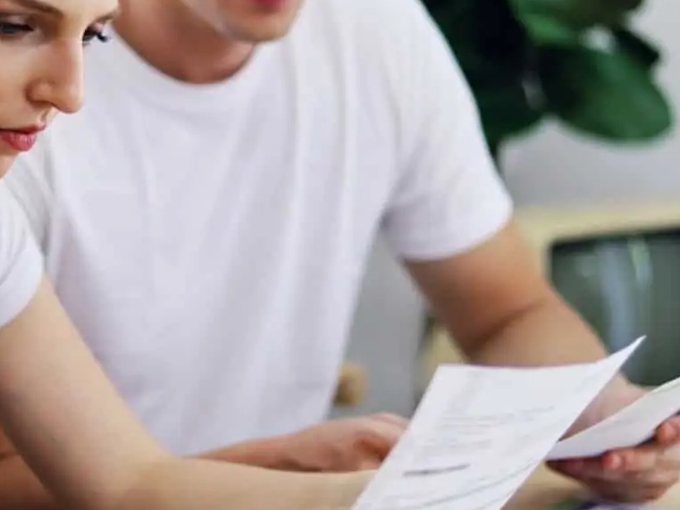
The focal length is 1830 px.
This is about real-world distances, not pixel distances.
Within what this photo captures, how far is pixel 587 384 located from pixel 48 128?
2.46 ft

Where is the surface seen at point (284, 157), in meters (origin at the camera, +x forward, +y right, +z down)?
(1.94, -0.06, -0.10)

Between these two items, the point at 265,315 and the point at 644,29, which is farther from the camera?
the point at 644,29

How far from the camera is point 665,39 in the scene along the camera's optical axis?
3221 mm

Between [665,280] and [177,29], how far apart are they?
3.65 ft

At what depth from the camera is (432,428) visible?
3.53ft

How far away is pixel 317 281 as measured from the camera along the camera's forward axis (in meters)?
1.99

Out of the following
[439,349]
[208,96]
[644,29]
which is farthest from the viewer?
[644,29]

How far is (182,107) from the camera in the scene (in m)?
1.88

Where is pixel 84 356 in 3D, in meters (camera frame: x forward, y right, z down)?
(1.54, -0.22, 0.09)

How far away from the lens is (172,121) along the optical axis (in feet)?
6.16

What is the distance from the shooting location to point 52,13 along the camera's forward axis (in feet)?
4.16

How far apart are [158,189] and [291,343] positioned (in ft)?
0.80

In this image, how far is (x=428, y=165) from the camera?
2034 mm

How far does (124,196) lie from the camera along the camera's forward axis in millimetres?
1830

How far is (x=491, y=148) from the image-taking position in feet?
9.45

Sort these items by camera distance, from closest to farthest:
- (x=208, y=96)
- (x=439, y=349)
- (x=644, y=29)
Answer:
(x=208, y=96)
(x=439, y=349)
(x=644, y=29)

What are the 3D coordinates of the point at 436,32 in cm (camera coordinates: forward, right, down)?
(208, 11, -25)

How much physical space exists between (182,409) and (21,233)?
16.6 inches

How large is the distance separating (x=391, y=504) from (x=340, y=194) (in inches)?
36.3

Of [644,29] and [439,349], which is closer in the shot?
[439,349]

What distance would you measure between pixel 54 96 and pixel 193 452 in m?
0.73
